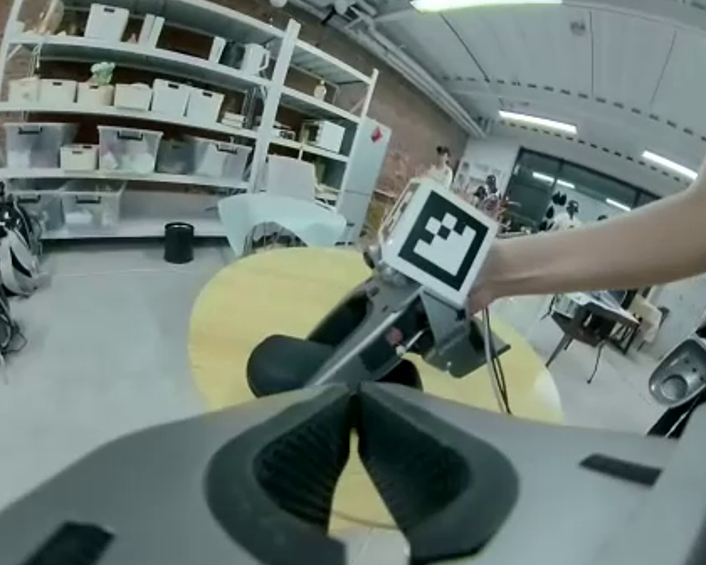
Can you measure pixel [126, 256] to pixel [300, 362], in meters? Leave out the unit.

2.044

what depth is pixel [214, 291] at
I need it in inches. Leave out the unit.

13.7

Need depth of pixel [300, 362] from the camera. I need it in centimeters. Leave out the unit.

20.3

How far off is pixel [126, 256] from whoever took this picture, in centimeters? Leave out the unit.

146.6

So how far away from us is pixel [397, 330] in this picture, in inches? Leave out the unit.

6.9

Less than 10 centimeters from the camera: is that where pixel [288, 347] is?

No.

